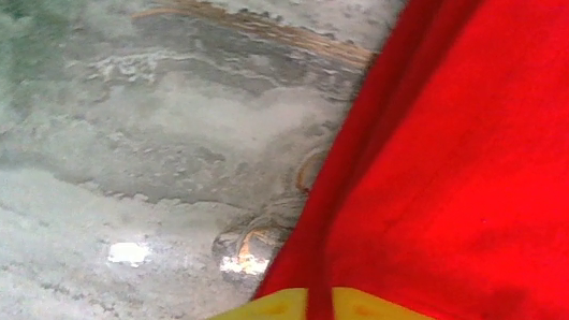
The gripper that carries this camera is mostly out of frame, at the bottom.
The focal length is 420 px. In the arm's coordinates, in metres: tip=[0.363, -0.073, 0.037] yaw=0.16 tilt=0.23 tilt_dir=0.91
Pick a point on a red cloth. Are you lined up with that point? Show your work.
Red cloth: pixel (481, 200)
Going straight down, the gripper lands at: (307, 265)
Gap right in the image ≈ 0.046 m
Gap up in the image ≈ 0.016 m
Image right, in the arm's axes = (cos(yaw), sin(yaw)) = (cos(0.16), sin(0.16)) = (0.987, 0.159)
Image up, in the arm's axes = (-sin(yaw), cos(yaw)) = (-0.159, 0.987)
Move = gap right · image right + gap up · image up = 0.046 · (0.987, 0.159) + 0.016 · (-0.159, 0.987) = (0.043, 0.023) m
Goal = tip + move = (0.363, -0.073) + (0.043, 0.023) = (0.406, -0.050) m
Length of the move = √(0.043² + 0.023²) = 0.049 m
Lined up (within 0.02 m)? 0.049 ≥ 0.02, so no
